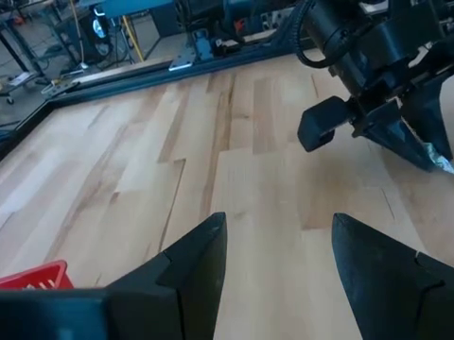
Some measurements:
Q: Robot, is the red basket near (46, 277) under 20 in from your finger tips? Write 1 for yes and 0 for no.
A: 1
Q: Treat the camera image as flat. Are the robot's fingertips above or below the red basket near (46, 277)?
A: above
